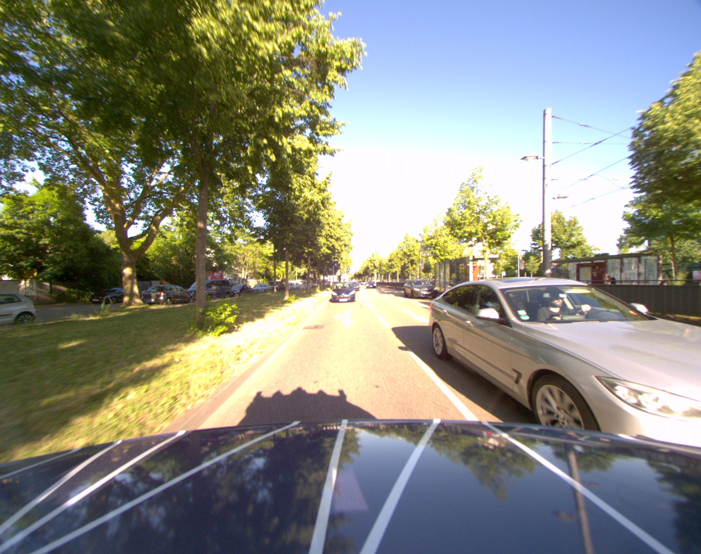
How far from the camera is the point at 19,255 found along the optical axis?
2057cm

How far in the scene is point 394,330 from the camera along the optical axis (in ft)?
28.8

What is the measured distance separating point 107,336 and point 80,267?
2029cm

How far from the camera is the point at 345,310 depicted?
48.9ft

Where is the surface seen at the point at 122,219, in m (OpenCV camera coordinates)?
(-12.28, -3.06, 14.49)

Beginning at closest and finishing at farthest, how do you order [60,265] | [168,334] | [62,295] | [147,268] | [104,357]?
[104,357]
[168,334]
[60,265]
[62,295]
[147,268]

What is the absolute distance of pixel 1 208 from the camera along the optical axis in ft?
63.6

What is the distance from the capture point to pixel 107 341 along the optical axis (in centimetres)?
674

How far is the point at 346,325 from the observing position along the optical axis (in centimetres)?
1021

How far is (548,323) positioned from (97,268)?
32027 millimetres

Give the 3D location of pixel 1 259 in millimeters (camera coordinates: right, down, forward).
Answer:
(-24510, -1182, 18712)

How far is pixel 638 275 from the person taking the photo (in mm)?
19476

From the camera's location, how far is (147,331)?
7965mm

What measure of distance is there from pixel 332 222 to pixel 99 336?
44.3 feet

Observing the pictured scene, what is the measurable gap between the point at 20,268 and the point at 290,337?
2696 centimetres

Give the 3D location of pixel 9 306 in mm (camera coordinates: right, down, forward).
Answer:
(-13153, 1144, 10215)

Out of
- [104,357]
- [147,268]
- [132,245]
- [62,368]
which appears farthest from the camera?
[147,268]

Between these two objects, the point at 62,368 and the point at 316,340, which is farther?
the point at 316,340

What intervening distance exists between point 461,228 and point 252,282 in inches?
2112

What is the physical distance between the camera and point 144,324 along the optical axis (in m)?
9.39

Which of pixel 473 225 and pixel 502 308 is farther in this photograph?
pixel 473 225

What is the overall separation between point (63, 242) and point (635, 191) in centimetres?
3322

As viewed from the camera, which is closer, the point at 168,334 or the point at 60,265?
the point at 168,334
